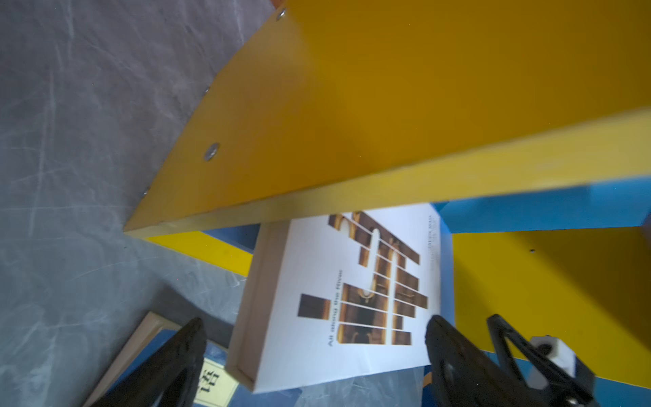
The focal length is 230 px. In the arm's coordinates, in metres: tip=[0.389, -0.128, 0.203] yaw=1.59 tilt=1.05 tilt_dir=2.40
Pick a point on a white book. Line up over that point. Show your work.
White book: at (342, 297)
Going straight down, the gripper lands at: (157, 289)
Gap right in the image ≈ 0.037 m
Gap up in the image ≈ 0.007 m (measured parallel to the ground, though from here the point appears below the landing spot)
Image right, in the arm's axes = (cos(yaw), sin(yaw)) = (cos(1.59), sin(1.59)) = (-0.019, 1.000)
Image up, in the arm's axes = (-sin(yaw), cos(yaw)) = (-1.000, -0.019)
Move = gap right × image right + gap up × image up = 0.037 × (-0.019, 1.000) + 0.007 × (-1.000, -0.019) = (-0.008, 0.037) m
Goal = tip + move = (0.389, -0.128) + (-0.008, 0.037) = (0.381, -0.091) m
Length of the move = √((-0.008)² + 0.037²) = 0.038 m
Lined up to begin with (within 0.02 m)? 0.038 ≥ 0.02, so no
